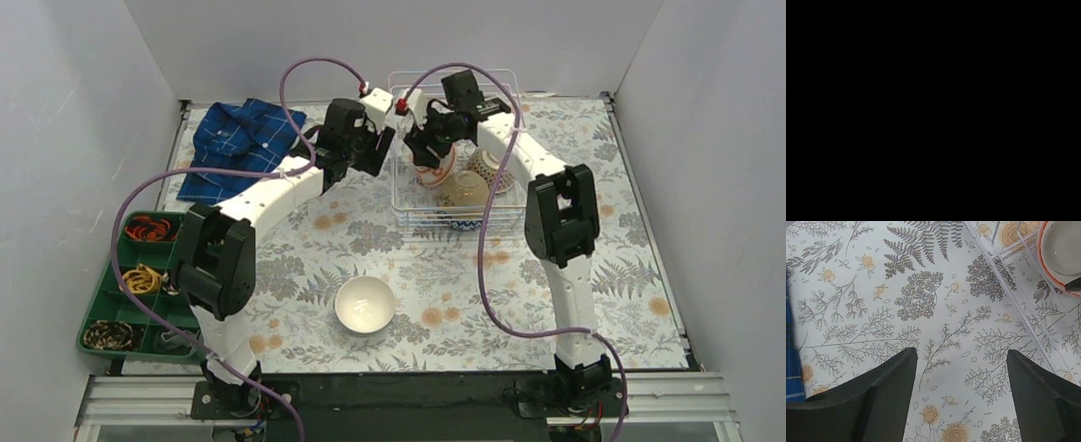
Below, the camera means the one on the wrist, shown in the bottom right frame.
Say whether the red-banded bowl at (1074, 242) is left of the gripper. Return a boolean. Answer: false
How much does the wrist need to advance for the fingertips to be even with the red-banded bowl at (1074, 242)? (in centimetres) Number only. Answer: 9.2
